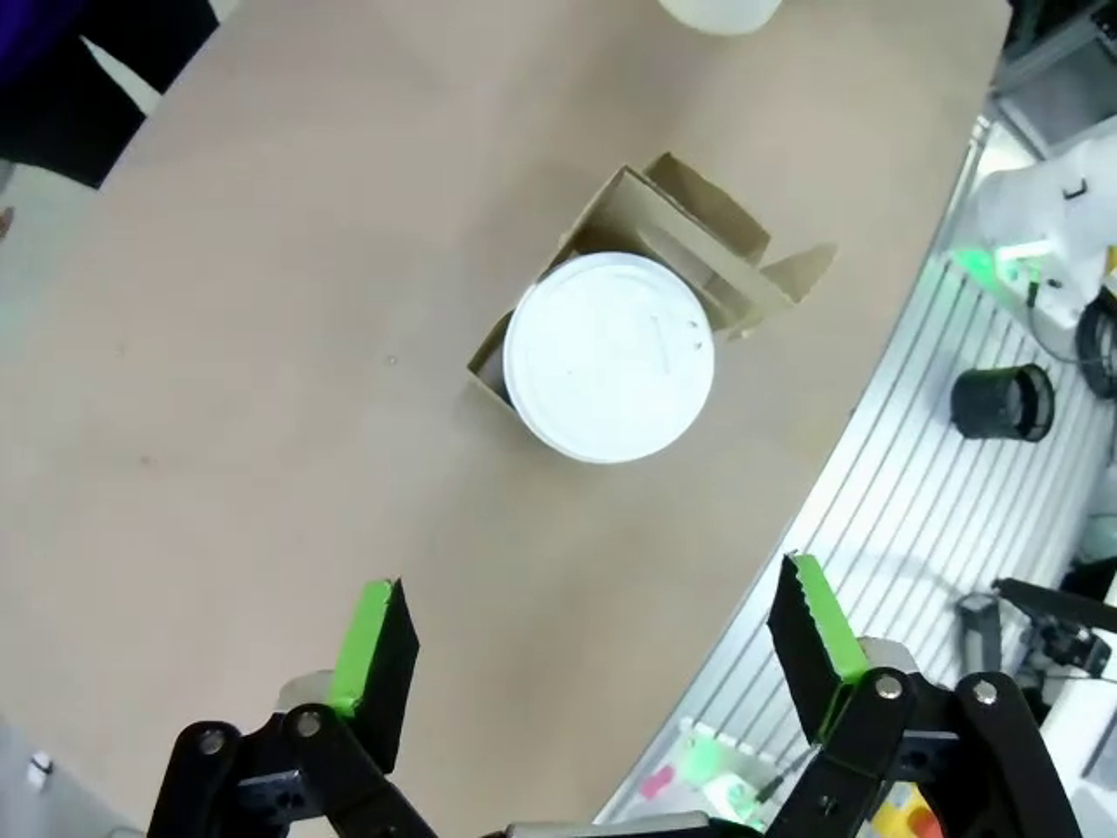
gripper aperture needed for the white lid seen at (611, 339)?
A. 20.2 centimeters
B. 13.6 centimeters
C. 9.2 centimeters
C. 9.2 centimeters
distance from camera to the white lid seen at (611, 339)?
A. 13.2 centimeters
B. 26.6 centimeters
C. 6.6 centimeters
B. 26.6 centimeters
